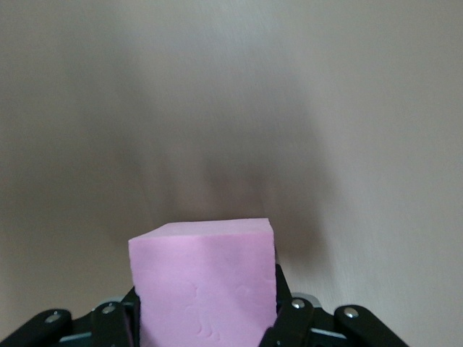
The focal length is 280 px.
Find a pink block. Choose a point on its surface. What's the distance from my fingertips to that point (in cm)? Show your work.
Where the fingertips would meet: at (214, 276), depth ≈ 16.4 cm
Pink block: at (203, 275), depth ≈ 11.0 cm
Forward = object depth - fingertip depth = 11.0 - 16.4 = -5.4 cm
Right of the fingertips ≈ -0.1 cm
Down from the fingertips ≈ -2.0 cm
Distance = sqrt(forward^2 + right^2 + down^2) = sqrt((-5.4)^2 + (-0.1)^2 + (-2.0)^2) = 5.8 cm
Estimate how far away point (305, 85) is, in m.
0.181
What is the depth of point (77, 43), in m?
0.209
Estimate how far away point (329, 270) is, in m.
0.169
